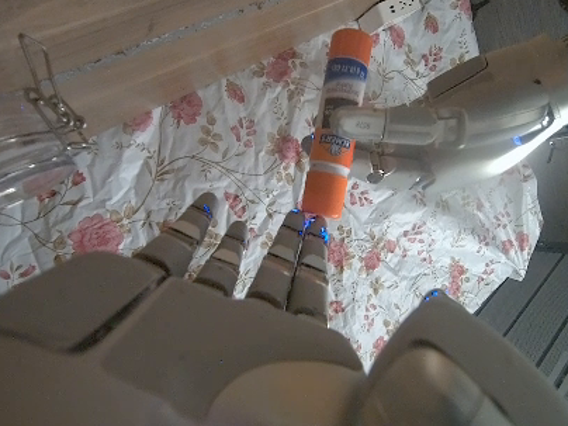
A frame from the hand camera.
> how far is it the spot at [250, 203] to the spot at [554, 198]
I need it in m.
My estimate is 1.977 m.
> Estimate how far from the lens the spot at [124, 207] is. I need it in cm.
56.3 cm, roughly.
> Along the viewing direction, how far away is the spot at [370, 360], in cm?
Its depth is about 75.4 cm.
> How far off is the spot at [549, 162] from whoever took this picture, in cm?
Looks like 167.4 cm.
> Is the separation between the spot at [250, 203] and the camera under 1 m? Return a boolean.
true
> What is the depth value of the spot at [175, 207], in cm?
The depth is 58.9 cm.
